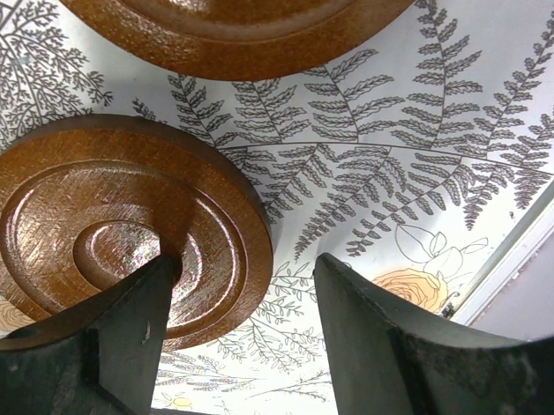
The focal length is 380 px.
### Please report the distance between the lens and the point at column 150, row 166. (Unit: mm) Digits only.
117

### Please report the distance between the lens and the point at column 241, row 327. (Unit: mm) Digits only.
180

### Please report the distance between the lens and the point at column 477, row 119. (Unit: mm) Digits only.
126

